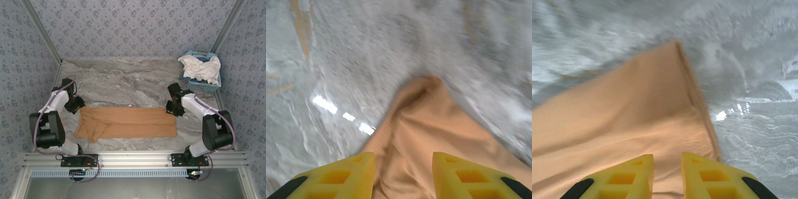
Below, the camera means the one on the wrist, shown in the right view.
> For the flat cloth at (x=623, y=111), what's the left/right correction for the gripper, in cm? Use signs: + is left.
3.2
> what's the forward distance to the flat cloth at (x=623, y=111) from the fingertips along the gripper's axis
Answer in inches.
1.5
